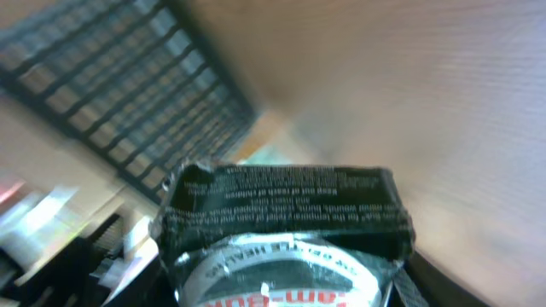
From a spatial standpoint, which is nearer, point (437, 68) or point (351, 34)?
point (437, 68)

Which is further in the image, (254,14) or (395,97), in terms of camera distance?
(254,14)

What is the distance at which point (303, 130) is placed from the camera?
1.480ft

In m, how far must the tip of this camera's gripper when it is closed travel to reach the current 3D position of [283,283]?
0.033

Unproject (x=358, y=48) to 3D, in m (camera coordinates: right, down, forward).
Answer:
(0.058, -0.069, 0.182)

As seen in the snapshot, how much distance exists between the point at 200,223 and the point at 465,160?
0.177 m

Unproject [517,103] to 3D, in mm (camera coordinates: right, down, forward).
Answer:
(107, -21, 119)

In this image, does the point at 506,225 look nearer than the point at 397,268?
No

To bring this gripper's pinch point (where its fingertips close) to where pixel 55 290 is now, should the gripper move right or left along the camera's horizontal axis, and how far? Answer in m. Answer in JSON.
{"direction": "left", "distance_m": 0.204}

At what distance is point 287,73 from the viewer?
323 millimetres

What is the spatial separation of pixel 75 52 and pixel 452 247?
0.527 meters

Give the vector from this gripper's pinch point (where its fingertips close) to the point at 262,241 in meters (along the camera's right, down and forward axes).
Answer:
(-0.002, -0.016, -0.036)

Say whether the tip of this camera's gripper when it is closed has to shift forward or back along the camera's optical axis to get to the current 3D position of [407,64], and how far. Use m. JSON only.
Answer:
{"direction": "forward", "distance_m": 0.061}

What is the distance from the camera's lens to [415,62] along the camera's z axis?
0.493 feet

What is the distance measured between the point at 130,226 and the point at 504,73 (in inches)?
15.47

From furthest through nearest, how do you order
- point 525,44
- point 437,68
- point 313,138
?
1. point 313,138
2. point 437,68
3. point 525,44

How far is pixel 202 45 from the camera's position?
0.462 metres

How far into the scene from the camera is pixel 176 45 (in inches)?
17.31

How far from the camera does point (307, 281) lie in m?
0.062

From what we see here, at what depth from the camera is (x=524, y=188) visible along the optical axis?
14.8 centimetres

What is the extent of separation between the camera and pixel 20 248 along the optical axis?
0.964 feet

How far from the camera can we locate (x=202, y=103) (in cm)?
49.1

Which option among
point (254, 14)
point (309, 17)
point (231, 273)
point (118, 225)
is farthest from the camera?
point (118, 225)

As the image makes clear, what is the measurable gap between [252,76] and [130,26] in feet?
0.640

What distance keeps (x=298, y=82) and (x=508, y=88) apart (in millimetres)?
218

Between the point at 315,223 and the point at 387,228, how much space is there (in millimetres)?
16

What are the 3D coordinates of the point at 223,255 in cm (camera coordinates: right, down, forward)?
(-1.0, 2.2, 6.0)
